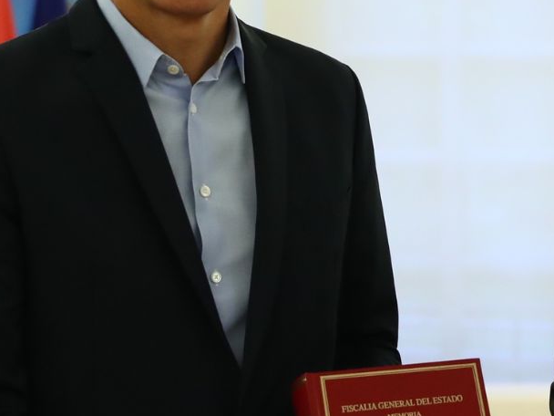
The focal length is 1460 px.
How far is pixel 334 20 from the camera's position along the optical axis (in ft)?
18.9

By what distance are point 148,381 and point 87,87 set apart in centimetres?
38

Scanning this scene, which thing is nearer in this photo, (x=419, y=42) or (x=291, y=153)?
(x=291, y=153)

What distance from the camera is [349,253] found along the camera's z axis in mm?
2108

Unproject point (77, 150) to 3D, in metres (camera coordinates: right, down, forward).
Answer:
(-0.24, -0.07, 1.85)

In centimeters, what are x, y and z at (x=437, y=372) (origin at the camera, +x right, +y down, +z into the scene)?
(21, 21, 187)

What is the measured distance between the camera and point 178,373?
6.01 feet

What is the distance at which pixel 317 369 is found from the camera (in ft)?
6.38

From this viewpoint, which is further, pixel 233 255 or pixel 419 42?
pixel 419 42

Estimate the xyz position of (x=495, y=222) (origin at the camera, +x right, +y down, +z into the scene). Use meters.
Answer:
(0.85, 0.06, 5.70)

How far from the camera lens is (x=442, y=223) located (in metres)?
5.72

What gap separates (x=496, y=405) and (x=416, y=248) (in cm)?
89

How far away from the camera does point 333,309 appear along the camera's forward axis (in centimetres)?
198

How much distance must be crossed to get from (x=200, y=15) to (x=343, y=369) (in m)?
0.51

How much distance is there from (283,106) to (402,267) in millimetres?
3782

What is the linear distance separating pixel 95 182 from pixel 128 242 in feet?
0.28

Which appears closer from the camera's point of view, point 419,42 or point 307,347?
point 307,347

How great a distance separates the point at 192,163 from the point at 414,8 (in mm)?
3926

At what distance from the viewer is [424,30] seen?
5717 mm

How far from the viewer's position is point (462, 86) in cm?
570

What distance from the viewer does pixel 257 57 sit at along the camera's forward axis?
200cm
